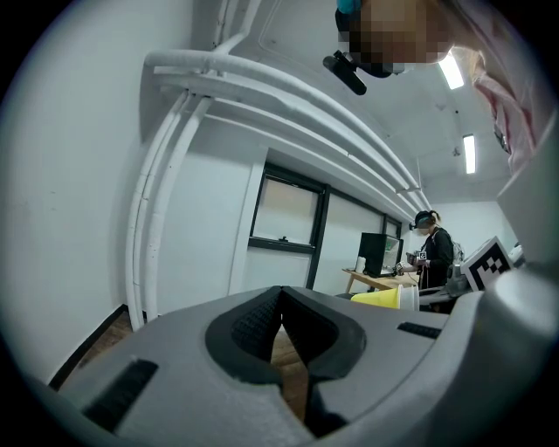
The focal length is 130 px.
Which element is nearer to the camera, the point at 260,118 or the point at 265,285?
the point at 260,118

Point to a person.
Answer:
[434, 257]

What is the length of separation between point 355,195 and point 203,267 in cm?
214.5

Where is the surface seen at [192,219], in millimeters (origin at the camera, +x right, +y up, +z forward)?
(-667, 23, 923)

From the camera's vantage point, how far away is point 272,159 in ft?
4.424

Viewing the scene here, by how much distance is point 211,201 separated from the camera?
977mm

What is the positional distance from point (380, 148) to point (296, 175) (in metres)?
0.964

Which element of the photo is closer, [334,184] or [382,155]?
[382,155]

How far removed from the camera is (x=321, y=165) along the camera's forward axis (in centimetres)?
135.3

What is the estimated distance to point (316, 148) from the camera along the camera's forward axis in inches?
52.35

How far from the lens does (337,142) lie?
110.3cm

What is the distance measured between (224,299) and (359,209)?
241.4cm

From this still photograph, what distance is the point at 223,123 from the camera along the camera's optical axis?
3.231 feet

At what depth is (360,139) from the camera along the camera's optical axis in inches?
42.64

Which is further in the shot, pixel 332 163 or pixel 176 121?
pixel 332 163

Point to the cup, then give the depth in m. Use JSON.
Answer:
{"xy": [384, 298], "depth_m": 0.126}

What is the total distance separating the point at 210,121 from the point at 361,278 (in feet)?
7.120

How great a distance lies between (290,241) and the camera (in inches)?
62.47

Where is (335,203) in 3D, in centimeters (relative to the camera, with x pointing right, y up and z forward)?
(83.7, 27.2, 180.7)
